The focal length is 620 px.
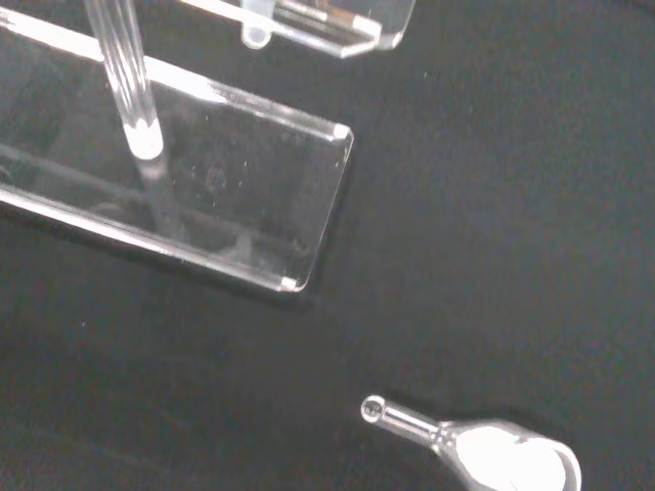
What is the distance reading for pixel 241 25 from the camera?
359 millimetres

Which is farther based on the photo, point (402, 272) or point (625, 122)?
point (625, 122)

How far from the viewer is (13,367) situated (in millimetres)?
283

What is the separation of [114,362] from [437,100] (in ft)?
0.737

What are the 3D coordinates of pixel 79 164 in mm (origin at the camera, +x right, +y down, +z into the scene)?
(-127, -42, 318)

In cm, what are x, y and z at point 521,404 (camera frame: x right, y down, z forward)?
(9.5, 7.9, 31.2)

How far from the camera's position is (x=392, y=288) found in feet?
1.055

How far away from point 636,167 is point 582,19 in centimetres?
10.3

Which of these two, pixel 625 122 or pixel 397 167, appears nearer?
pixel 397 167

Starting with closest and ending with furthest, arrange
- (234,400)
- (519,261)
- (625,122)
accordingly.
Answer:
(234,400) < (519,261) < (625,122)

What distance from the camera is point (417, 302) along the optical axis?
0.321 m

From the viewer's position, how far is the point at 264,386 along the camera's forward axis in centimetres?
29.7

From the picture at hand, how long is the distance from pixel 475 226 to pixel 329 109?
0.104 m

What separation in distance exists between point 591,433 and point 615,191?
13.7 cm

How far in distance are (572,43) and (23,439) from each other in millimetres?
371

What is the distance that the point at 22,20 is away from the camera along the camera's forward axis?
0.339 meters

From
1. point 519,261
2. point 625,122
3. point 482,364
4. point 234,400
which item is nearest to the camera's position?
point 234,400

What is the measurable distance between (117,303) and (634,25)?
0.355 meters

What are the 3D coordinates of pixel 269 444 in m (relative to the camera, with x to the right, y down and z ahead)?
(-0.028, 0.091, 0.288)

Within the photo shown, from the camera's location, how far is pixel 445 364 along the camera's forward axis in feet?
1.026

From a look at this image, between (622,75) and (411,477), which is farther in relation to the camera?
(622,75)

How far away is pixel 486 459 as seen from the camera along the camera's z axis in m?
0.294

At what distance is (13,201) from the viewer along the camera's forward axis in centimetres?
30.7
